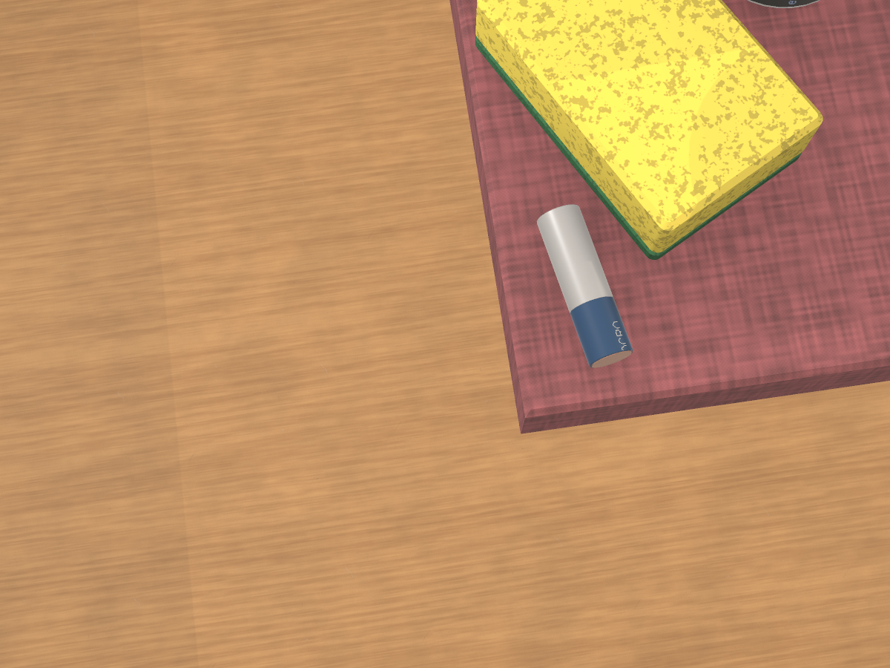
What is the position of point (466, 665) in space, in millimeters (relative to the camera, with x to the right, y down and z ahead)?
(20, 309, 1201)

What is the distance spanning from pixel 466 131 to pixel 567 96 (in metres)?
0.961

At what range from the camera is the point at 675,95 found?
0.393 meters

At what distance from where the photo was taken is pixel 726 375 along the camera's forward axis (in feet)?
1.315

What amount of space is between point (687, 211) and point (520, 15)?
0.081 m

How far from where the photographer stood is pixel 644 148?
1.276 feet

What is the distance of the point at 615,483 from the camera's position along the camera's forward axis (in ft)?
4.087

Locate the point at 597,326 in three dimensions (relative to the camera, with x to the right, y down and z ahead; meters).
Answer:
(0.046, -0.002, 0.391)

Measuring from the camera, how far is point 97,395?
4.166ft

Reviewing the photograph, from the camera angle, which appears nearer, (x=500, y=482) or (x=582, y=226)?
(x=582, y=226)

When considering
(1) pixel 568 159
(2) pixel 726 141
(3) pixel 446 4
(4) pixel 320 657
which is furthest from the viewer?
(3) pixel 446 4

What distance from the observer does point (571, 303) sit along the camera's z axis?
0.396 meters

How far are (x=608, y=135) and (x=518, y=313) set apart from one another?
0.203ft

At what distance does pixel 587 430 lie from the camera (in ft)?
4.132

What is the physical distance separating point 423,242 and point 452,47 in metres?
0.221

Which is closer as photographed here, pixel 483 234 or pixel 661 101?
pixel 661 101

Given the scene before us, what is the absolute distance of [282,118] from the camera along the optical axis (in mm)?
1349

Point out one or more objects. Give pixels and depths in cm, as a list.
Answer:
- battery [584, 286]: 39.4 cm
